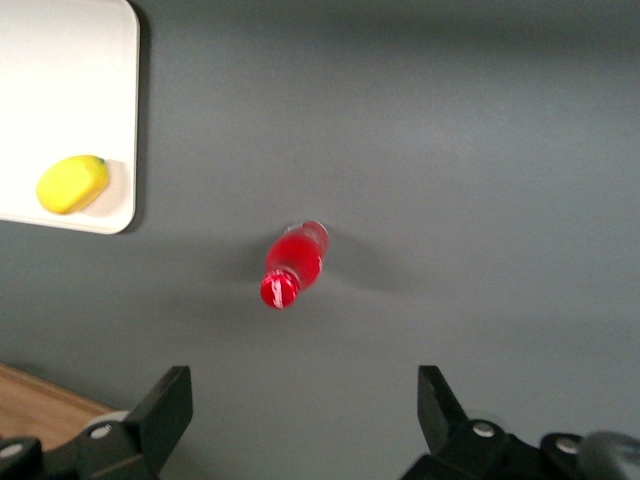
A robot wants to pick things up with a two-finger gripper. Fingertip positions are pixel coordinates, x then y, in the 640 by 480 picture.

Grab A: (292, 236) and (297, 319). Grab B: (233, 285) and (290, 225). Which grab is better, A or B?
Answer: A

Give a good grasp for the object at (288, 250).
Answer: [[237, 275], [330, 269]]

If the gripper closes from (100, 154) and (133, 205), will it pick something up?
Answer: No

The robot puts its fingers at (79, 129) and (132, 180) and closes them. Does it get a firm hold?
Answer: No

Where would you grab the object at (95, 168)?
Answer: [[57, 159], [102, 205]]

